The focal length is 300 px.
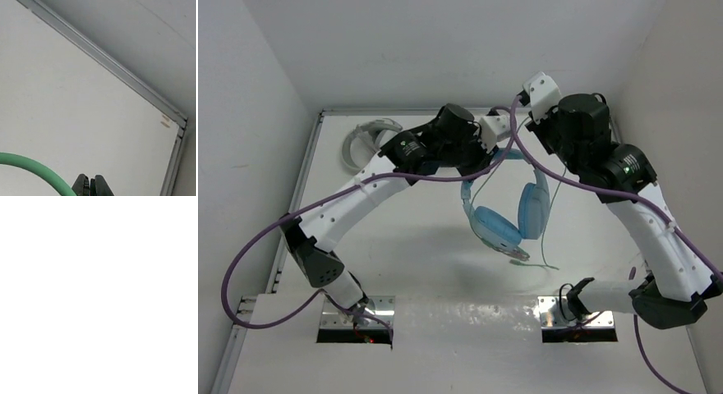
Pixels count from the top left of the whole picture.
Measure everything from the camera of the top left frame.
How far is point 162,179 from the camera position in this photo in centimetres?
71.3

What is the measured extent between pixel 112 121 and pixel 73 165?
14.8 cm

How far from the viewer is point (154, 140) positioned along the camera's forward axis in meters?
0.740

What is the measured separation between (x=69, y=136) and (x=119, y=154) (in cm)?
12.9

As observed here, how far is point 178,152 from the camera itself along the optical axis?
0.787m

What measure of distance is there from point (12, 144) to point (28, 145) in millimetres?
31

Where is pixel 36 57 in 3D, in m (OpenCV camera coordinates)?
(-0.130, -0.084, 0.643)

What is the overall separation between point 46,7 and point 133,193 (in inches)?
18.47

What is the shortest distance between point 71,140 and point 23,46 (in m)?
0.219

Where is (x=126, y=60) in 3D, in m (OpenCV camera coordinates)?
(0.072, -0.094, 0.785)

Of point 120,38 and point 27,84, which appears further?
point 120,38

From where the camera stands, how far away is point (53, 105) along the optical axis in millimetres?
625

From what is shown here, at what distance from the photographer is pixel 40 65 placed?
642mm

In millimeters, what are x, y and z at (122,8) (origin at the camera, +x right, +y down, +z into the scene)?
(53, -193, 680)

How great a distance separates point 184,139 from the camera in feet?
2.712

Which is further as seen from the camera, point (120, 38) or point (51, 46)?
point (120, 38)

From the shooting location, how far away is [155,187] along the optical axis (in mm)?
692

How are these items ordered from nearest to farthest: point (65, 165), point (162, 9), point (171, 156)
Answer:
point (65, 165) < point (162, 9) < point (171, 156)

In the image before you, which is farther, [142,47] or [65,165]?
[142,47]

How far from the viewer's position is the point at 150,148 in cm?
72.5

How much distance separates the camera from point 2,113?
56.2 cm

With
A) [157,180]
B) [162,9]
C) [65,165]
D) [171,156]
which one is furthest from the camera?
[171,156]

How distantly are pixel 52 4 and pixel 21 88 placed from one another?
24.6 cm
